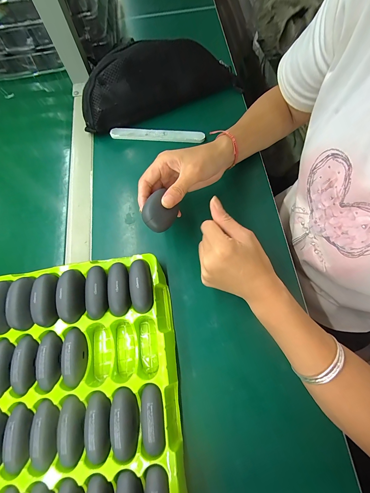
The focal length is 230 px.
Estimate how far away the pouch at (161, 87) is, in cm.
42.9
